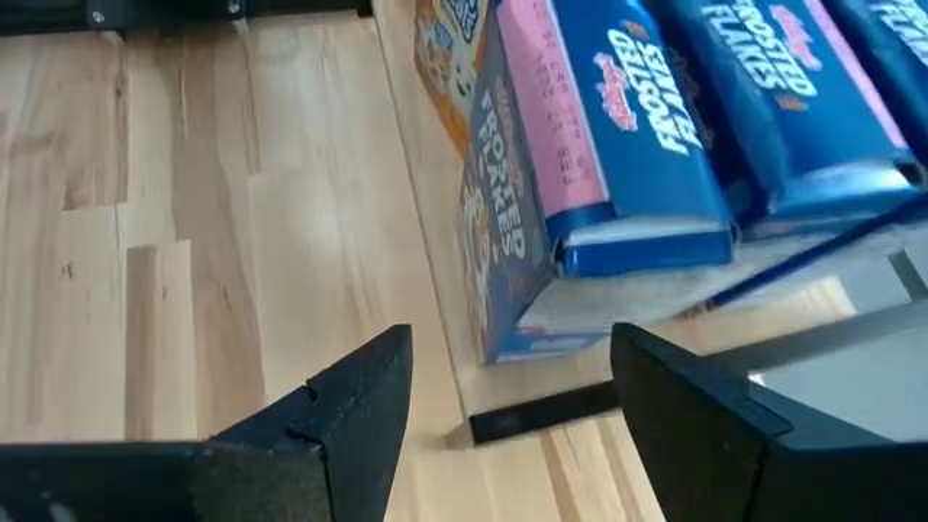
Could you work out how far sideways the hand must move to line up with the blue cereal box at pixel column 817, row 167?
A) right by 6.0 centimeters B) left by 6.0 centimeters
=> A
lateral delta fingertips to the orange box at pixel column 456, row 42
=> Left by 1.8 centimeters.
Along the line the hand is pointing, how far ahead of the fingertips does the orange box at pixel column 456, row 42 lie?
A) 5.4 centimeters B) 11.4 centimeters C) 3.7 centimeters D) 7.8 centimeters
=> B
